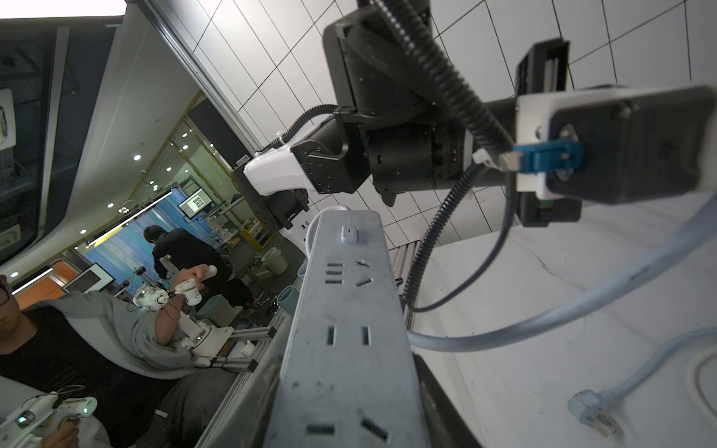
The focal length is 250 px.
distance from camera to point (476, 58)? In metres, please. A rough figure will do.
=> Close to 0.48 m.
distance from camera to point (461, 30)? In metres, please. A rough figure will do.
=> Close to 0.46 m.
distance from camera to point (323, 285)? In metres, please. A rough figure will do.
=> Close to 0.11 m.
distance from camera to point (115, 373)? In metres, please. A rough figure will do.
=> Close to 0.80 m.
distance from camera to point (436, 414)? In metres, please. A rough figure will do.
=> Close to 0.07 m.
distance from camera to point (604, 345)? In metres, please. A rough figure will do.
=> Close to 0.35 m.
